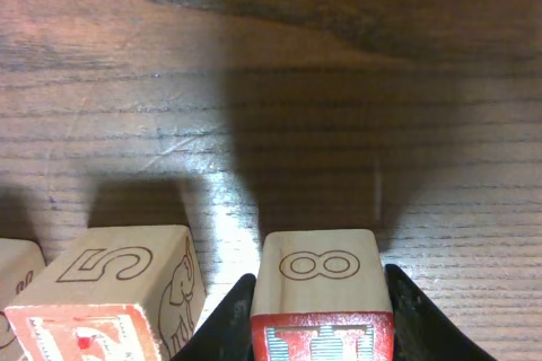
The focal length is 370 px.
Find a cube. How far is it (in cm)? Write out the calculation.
Position in the image: (321, 316)
Opposite edges: (253, 301), (388, 301)
Span in the image = 388 - 253 = 135 px
Physical span ≈ 2.9 cm
Depth = focal length * physical span / span in the image = 370 * 2.9 / 135 = 7.9 cm
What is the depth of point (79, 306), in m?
0.075
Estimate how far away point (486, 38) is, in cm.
8.1
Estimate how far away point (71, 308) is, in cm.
7.5
